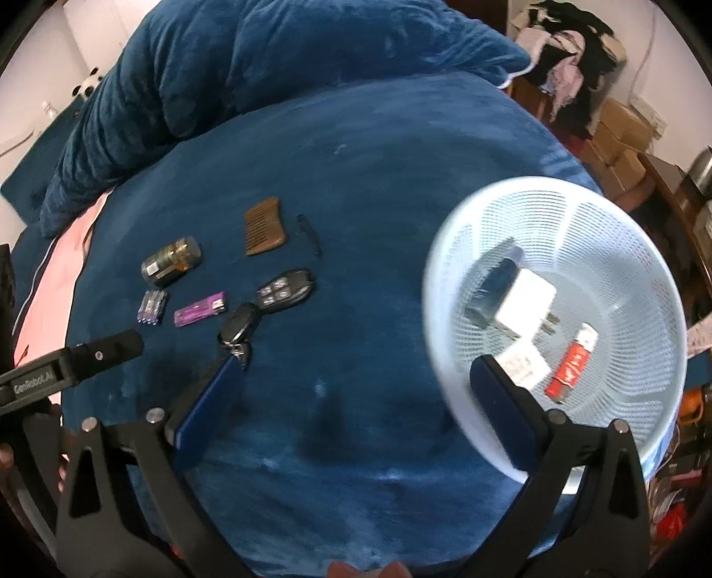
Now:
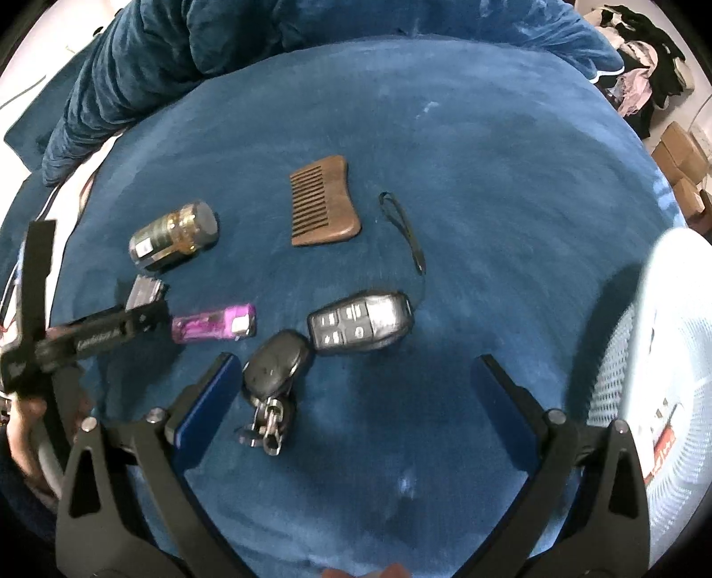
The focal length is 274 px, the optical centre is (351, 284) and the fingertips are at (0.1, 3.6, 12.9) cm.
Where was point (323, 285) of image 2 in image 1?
[264, 274]
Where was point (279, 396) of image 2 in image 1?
[240, 341]
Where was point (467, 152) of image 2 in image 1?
[360, 177]
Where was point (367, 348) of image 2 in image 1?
[289, 303]
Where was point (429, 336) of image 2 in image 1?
[324, 292]
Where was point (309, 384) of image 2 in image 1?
[258, 332]
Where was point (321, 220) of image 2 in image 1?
[262, 238]
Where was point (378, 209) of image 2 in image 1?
[297, 225]
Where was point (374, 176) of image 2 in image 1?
[296, 205]
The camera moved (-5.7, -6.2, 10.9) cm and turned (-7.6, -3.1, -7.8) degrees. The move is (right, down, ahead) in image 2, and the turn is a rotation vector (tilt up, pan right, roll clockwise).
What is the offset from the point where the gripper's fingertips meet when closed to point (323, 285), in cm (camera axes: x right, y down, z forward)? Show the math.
Same point in image 1: (264, 274)
Lens distortion: small
Without the rotation = (264, 274) rotated by (7.6, 3.1, 7.8) degrees = (283, 227)
Disparity in y = 227 - 285 = -58 px
Pixels from centre = 227 - 284 = -57 px
Depth = (focal length × move down - pixels from centre × move ahead) / disparity = (274 × (-6.2) - (-57) × 10.9) / (-58) = (-1698.8 - (-621.3)) / (-58) = -1077.5 / (-58) = 18.6 cm
Right of the camera = (x - centre x) × depth / focal length = (323 - 351) × 18.6 / 274 = -1.9 cm
Down from the camera = (y - centre y) × depth / focal length = (285 - 284) × 18.6 / 274 = 0.1 cm
From the fingertips = (right, down, depth) - fingertips = (-1.9, 0.1, 18.6) - (0.1, 3.6, 12.9) = (-2.0, -3.5, 5.7) cm
Between the fingers? no
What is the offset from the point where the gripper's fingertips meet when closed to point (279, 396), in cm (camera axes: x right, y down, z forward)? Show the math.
Same point in image 1: (240, 341)
Lens distortion: small
Without the rotation = (240, 341) rotated by (7.6, 3.1, 7.8) degrees = (254, 289)
Disparity in y = 289 - 396 = -107 px
Pixels from centre = 289 - 284 = 5 px
Depth = (focal length × move down - pixels from centre × move ahead) / disparity = (274 × (-6.2) - 5 × 10.9) / (-107) = (-1698.8 - 54.5) / (-107) = -1753.3 / (-107) = 16.4 cm
Right of the camera ≈ -4.7 cm
Down from the camera ≈ 7.3 cm
From the fingertips = (right, down, depth) - fingertips = (-4.7, 7.3, 16.4) - (0.1, 3.6, 12.9) = (-4.8, 3.7, 3.5) cm
Between the fingers? no
